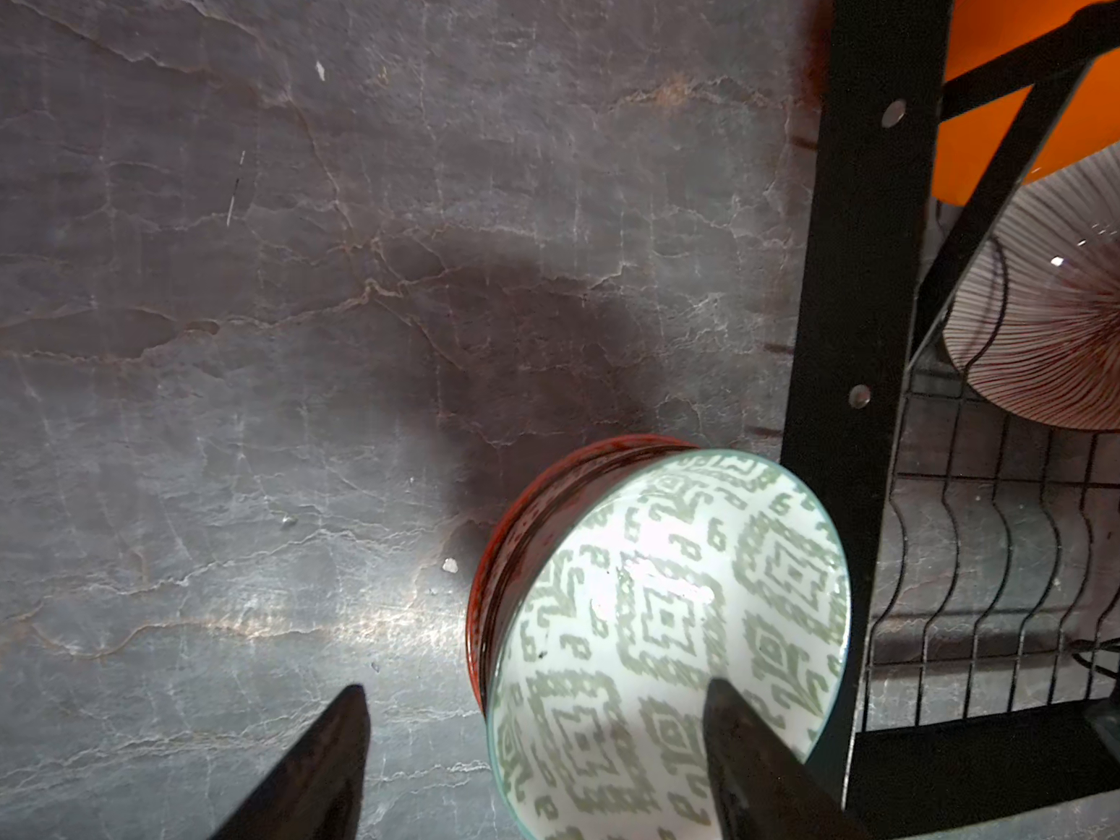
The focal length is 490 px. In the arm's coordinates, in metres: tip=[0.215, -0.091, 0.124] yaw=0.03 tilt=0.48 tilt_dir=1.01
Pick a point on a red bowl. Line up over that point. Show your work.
Red bowl: at (517, 518)
Where the gripper would land: (500, 626)
Offset right in the picture: about 0.011 m
Offset up in the picture: about 0.021 m
Picture right, in the arm's axes = (cos(yaw), sin(yaw)) = (cos(0.03), sin(0.03)) = (1.000, 0.030)
Picture up, in the arm's axes = (-sin(yaw), cos(yaw)) = (-0.030, 1.000)
Move = offset right * picture right + offset up * picture up = 0.011 * (1.000, 0.030) + 0.021 * (-0.030, 1.000) = (0.010, 0.021) m
Target = tip + move = (0.215, -0.091) + (0.010, 0.021) = (0.225, -0.070) m
Distance to move = sqrt(0.010^2 + 0.021^2) = 0.023 m
Lined up before moving (within 0.02 m)? 0.023 >= 0.02, so no
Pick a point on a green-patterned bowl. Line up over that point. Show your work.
Green-patterned bowl: at (665, 599)
Where the gripper would land: (500, 626)
Offset right in the picture: about 0.072 m
Offset up in the picture: about -0.016 m, after correcting for the viewing angle (in raw pixels, the point is above the landing spot)
Picture right, in the arm's axes = (cos(yaw), sin(yaw)) = (cos(0.03), sin(0.03)) = (1.000, 0.030)
Picture up, in the arm's axes = (-sin(yaw), cos(yaw)) = (-0.030, 1.000)
Move = offset right * picture right + offset up * picture up = 0.072 * (1.000, 0.030) + (-0.016) * (-0.030, 1.000) = (0.072, -0.014) m
Target = tip + move = (0.215, -0.091) + (0.072, -0.014) = (0.287, -0.105) m
Distance to move = sqrt(0.072^2 + (-0.014)^2) = 0.073 m
Lined up before moving (within 0.02 m)? 0.073 >= 0.02, so no
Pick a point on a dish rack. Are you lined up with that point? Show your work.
Dish rack: at (846, 301)
Where the gripper would land: (500, 626)
Offset right in the picture: about 0.142 m
Offset up in the picture: about 0.090 m
Picture right, in the arm's axes = (cos(yaw), sin(yaw)) = (cos(0.03), sin(0.03)) = (1.000, 0.030)
Picture up, in the arm's axes = (-sin(yaw), cos(yaw)) = (-0.030, 1.000)
Move = offset right * picture right + offset up * picture up = 0.142 * (1.000, 0.030) + 0.090 * (-0.030, 1.000) = (0.139, 0.094) m
Target = tip + move = (0.215, -0.091) + (0.139, 0.094) = (0.354, 0.003) m
Distance to move = sqrt(0.139^2 + 0.094^2) = 0.168 m
Lined up (within 0.02 m)? 0.168 >= 0.02, so no
